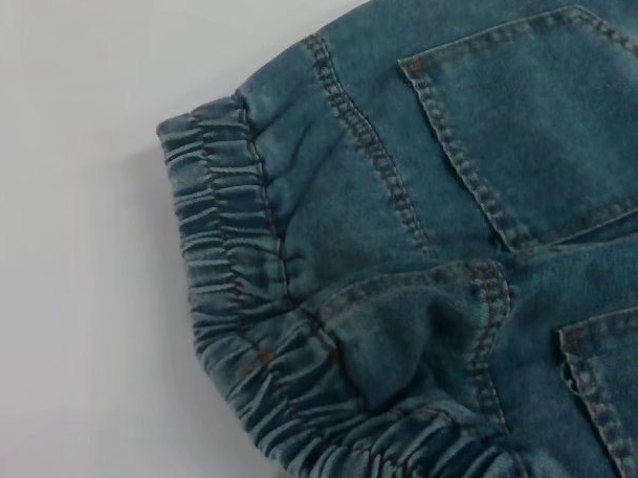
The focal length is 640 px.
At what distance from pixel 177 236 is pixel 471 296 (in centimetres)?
13.1

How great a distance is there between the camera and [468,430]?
0.24m

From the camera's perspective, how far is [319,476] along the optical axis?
9.21 inches

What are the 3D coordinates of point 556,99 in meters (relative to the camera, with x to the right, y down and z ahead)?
(0.116, -0.068, 0.317)

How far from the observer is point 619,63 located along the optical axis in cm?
32.6

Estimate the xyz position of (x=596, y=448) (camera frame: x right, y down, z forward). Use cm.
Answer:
(10.8, 8.2, 25.1)

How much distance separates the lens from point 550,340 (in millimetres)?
267

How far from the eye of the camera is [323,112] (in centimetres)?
30.1

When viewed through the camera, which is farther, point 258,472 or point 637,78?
point 637,78

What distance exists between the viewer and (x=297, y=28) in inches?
13.44

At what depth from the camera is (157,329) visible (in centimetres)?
26.9

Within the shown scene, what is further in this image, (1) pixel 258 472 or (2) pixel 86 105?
(2) pixel 86 105

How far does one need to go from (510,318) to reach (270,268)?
102 mm

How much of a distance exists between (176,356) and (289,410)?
55 millimetres

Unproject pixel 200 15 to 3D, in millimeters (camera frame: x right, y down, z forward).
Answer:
(-63, -120, 345)

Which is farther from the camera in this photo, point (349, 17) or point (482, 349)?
point (349, 17)

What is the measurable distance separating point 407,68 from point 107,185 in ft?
0.51

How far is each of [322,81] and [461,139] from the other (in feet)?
0.24

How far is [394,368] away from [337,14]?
0.20 m

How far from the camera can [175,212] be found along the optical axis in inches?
11.13

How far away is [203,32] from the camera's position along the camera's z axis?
34.0 centimetres
